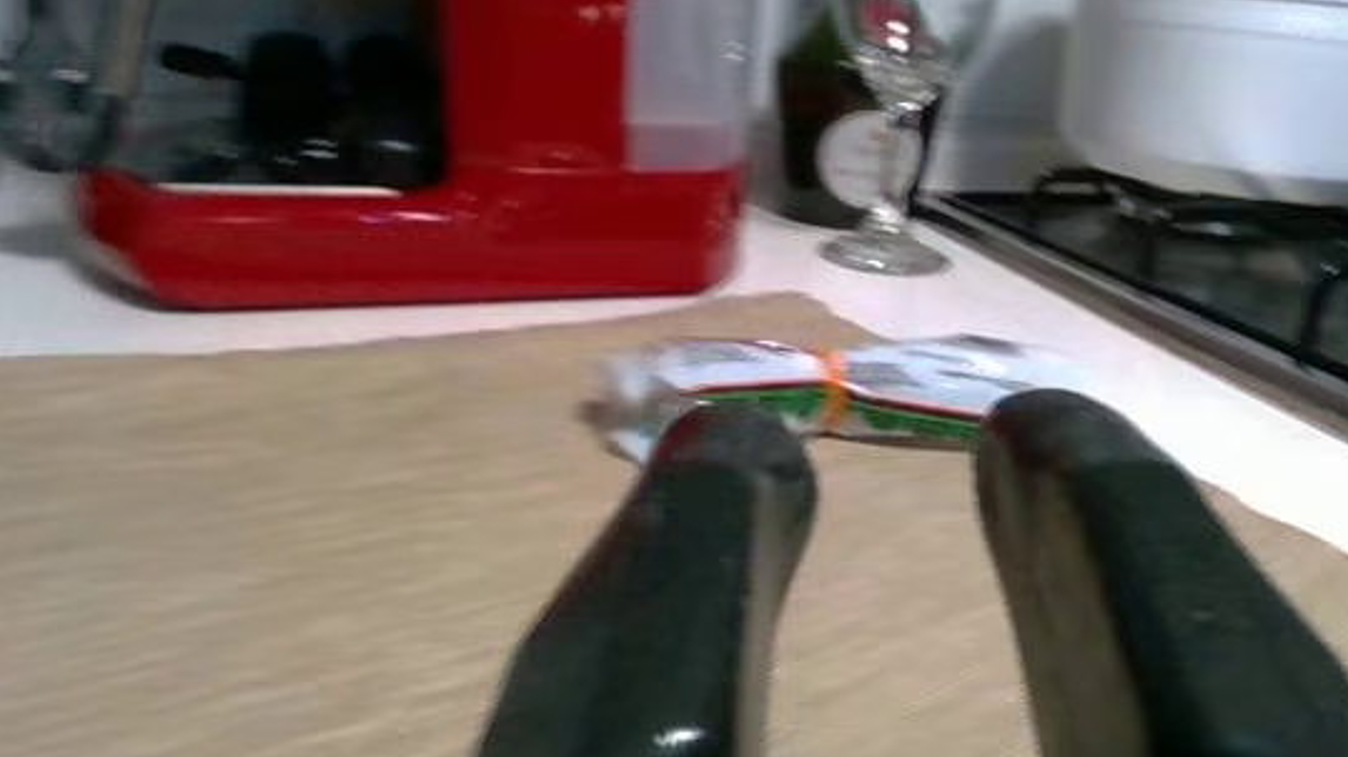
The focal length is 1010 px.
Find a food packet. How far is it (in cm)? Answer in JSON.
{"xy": [925, 394], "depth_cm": 29.1}
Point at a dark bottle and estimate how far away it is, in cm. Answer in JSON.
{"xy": [830, 119], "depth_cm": 54.5}
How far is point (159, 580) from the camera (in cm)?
20.2
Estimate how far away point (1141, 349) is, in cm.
41.9
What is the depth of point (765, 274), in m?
0.48
